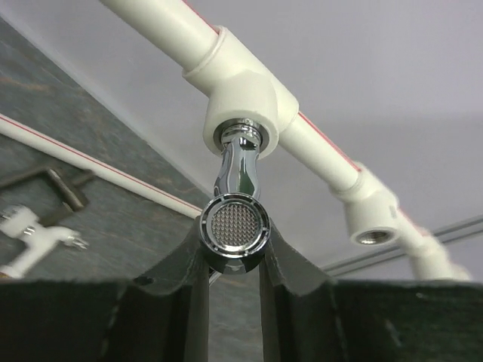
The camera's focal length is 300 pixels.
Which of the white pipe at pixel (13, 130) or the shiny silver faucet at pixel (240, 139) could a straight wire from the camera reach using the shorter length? The shiny silver faucet.
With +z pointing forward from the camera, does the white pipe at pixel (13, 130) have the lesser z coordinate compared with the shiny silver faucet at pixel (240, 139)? No.
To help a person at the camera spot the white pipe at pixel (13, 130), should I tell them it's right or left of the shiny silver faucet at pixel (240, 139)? Left.
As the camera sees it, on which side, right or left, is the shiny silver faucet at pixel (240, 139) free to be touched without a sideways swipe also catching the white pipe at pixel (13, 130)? Right.
